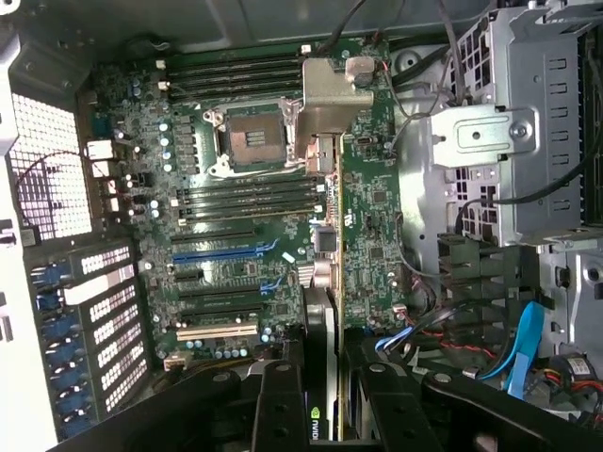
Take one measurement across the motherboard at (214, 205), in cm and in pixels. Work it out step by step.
Physical size ≈ 29.8 cm
Opposite edges: (112, 216), (397, 186)
Size in the image = √((397 − 112)² + (216 − 186)²) = 287 px
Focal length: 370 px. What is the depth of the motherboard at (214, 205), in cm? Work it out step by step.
Depth = focal length × physical size / size in the image = 370 × 29.8 / 287 = 38.4 cm
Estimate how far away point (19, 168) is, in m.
0.270
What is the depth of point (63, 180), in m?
0.319
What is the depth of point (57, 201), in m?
0.309
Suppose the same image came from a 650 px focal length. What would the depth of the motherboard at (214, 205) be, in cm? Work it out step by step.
Depth = focal length × physical size / size in the image = 650 × 29.8 / 287 = 67.5 cm
